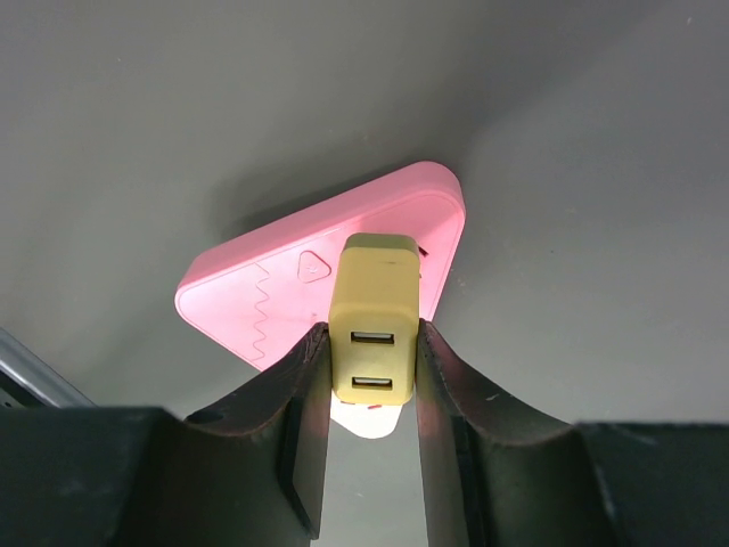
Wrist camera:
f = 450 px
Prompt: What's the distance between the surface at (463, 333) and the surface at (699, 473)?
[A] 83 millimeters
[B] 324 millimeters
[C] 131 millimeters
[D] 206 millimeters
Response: [D] 206 millimeters

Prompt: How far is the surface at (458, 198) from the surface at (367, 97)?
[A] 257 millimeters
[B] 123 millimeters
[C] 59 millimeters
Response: [C] 59 millimeters

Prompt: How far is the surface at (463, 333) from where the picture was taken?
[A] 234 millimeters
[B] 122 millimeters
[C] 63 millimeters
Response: [A] 234 millimeters

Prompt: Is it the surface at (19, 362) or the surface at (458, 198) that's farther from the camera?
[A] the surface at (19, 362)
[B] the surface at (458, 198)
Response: [A] the surface at (19, 362)

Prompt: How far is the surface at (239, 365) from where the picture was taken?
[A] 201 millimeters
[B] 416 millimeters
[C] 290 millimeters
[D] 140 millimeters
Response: [C] 290 millimeters

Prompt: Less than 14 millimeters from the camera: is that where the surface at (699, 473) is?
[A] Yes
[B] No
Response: [B] No

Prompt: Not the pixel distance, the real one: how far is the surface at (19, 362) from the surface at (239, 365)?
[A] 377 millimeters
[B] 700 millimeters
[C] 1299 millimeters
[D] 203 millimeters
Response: [D] 203 millimeters

